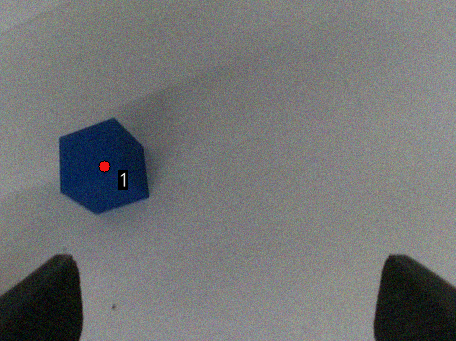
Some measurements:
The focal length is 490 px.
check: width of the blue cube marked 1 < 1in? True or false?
False
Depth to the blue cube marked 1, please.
Roughly 14.5in
